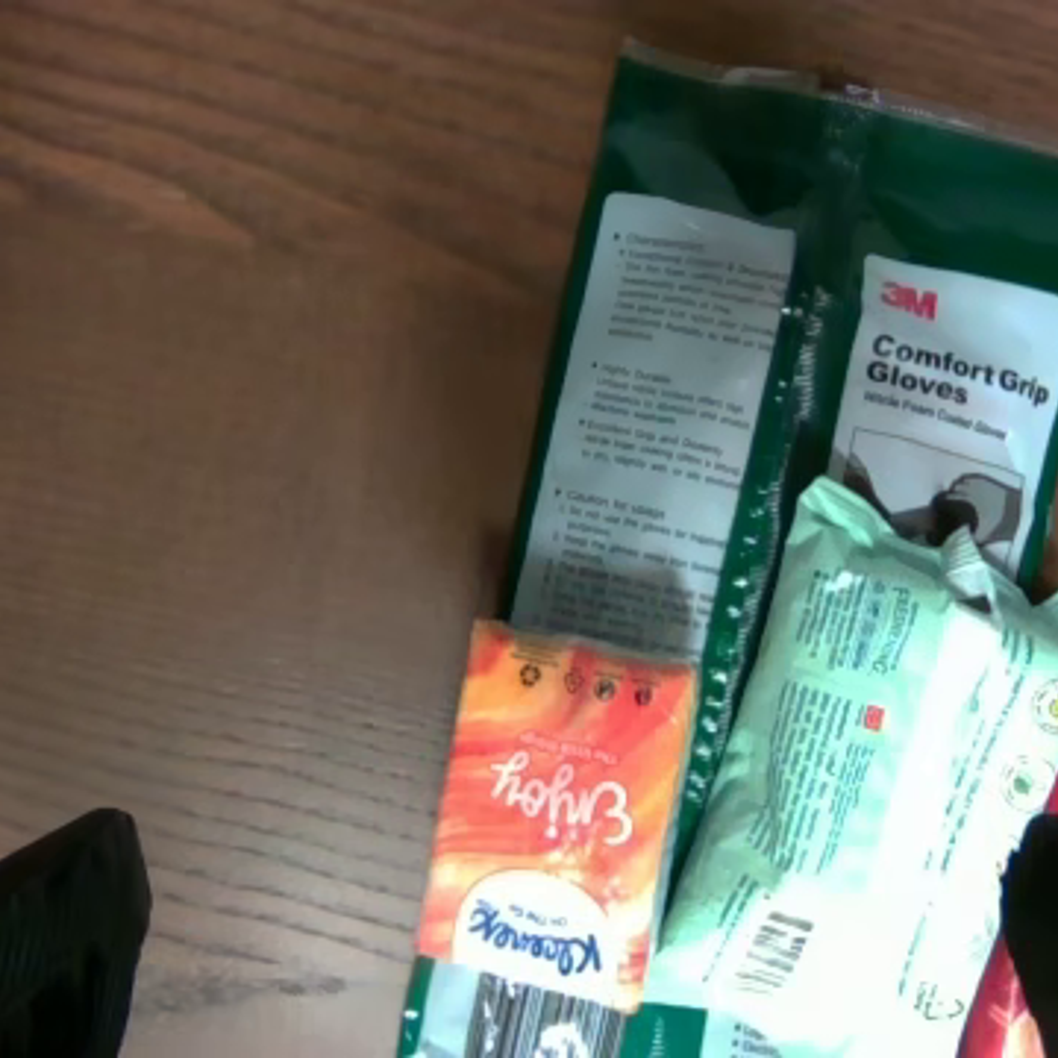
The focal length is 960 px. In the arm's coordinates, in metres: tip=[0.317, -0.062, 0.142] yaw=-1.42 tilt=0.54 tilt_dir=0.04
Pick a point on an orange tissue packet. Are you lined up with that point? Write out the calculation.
Orange tissue packet: at (571, 739)
Where the gripper would land: (529, 730)
Offset right in the image: about 0.009 m
Offset up in the image: about -0.001 m
Image right, in the arm's axes = (cos(yaw), sin(yaw)) = (cos(-1.42), sin(-1.42)) = (0.150, -0.989)
Image up, in the arm's axes = (-sin(yaw), cos(yaw)) = (0.989, 0.150)
Move = offset right * image right + offset up * image up = 0.009 * (0.150, -0.989) + (-0.001) * (0.989, 0.150) = (0.000, -0.009) m
New position = tip + move = (0.317, -0.062) + (0.000, -0.009) = (0.317, -0.071) m
Distance to move = sqrt(0.000^2 + (-0.009)^2) = 0.009 m
Lined up (within 0.02 m)? 0.009 < 0.02, so yes
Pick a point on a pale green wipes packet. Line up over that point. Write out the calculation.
Pale green wipes packet: at (924, 674)
Where the gripper would land: (529, 730)
Offset right in the image: about 0.088 m
Offset up in the image: about 0.012 m
Image right, in the arm's axes = (cos(yaw), sin(yaw)) = (cos(-1.42), sin(-1.42)) = (0.150, -0.989)
Image up, in the arm's axes = (-sin(yaw), cos(yaw)) = (0.989, 0.150)
Move = offset right * image right + offset up * image up = 0.088 * (0.150, -0.989) + 0.012 * (0.989, 0.150) = (0.025, -0.085) m
New position = tip + move = (0.317, -0.062) + (0.025, -0.085) = (0.342, -0.147) m
Distance to move = sqrt(0.025^2 + (-0.085)^2) = 0.089 m
Lined up before moving (within 0.02 m)? 0.089 >= 0.02, so no
